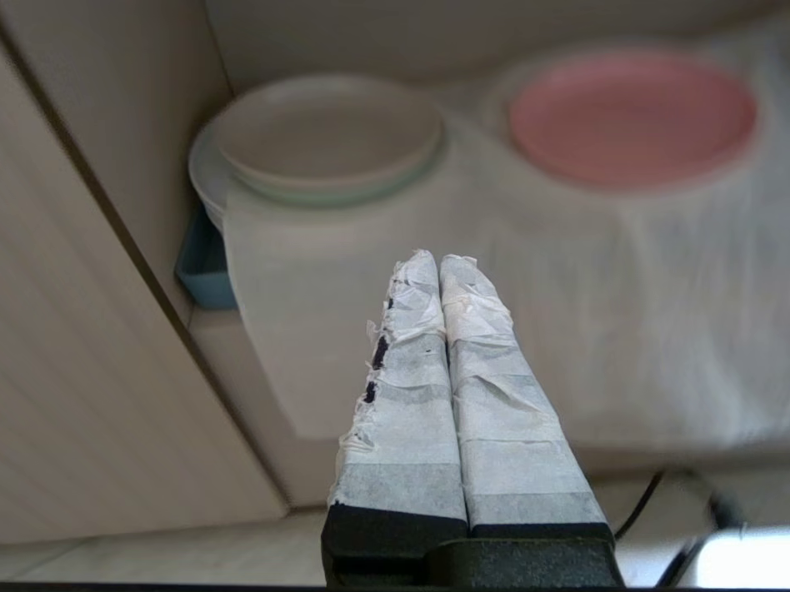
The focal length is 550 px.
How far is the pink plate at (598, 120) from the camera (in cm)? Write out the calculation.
True size: about 20.1 cm
Edges: (511, 127), (756, 110)
Size in pixels = sqrt((756 - 511)^2 + (127 - 110)^2) = 246 px
Distance from the camera = focal length * true size / size in pixels = 550 * 20.1 / 246 = 44.9 cm
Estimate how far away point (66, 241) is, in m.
0.353
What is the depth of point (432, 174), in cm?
45.6
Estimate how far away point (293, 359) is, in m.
0.476
